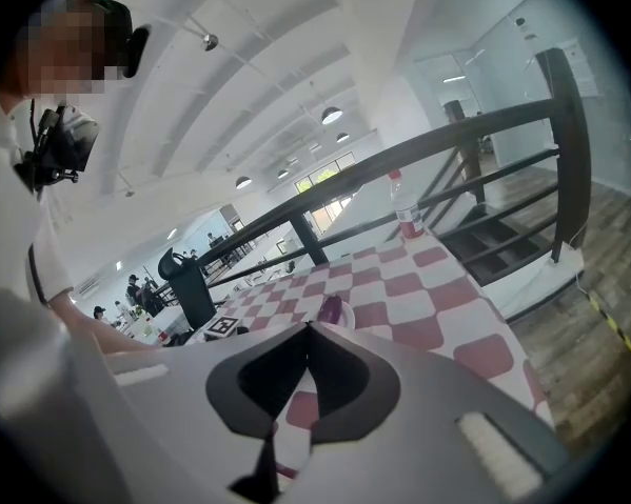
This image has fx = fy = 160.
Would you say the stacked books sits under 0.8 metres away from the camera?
no stacked books visible

